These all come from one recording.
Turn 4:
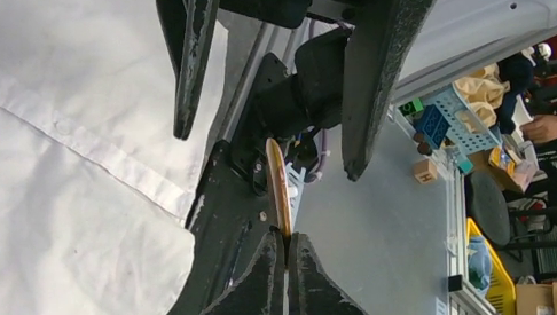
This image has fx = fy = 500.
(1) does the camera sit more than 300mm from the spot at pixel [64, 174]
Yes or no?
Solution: Yes.
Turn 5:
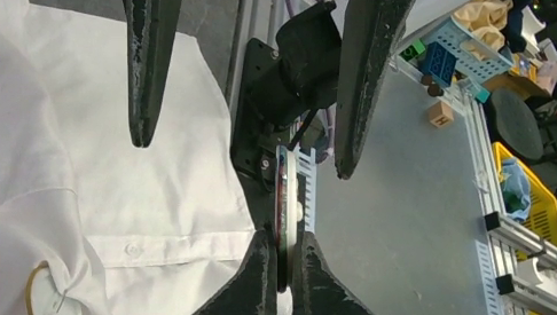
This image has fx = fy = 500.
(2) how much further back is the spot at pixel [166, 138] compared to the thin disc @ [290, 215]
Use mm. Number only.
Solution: 350
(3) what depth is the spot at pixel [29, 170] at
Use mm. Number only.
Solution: 287
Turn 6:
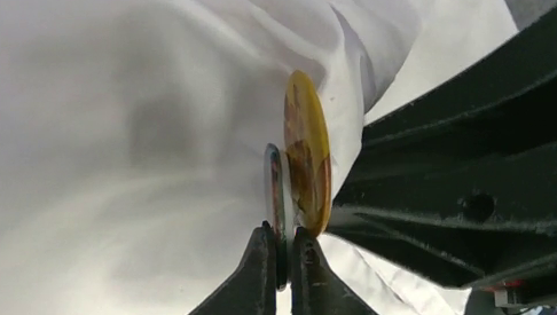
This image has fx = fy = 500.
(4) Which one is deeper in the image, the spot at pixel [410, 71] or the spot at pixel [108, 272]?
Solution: spot at pixel [410, 71]
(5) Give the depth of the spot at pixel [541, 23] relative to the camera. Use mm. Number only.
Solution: 129
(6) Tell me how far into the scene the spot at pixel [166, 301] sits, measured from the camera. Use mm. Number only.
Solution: 208
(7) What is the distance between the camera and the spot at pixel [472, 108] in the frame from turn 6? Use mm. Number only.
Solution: 139
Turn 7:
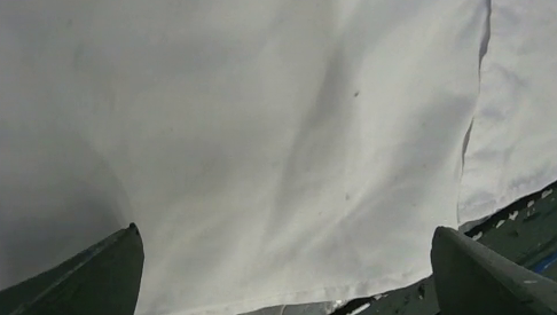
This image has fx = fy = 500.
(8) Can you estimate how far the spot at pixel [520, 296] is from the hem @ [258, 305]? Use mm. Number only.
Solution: 119
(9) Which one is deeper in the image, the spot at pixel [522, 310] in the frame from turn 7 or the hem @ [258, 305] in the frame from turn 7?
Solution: hem @ [258, 305] in the frame from turn 7
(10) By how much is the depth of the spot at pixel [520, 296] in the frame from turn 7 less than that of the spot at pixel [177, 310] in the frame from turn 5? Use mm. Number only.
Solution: 316
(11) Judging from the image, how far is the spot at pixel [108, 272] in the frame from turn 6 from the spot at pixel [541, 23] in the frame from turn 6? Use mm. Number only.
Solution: 175
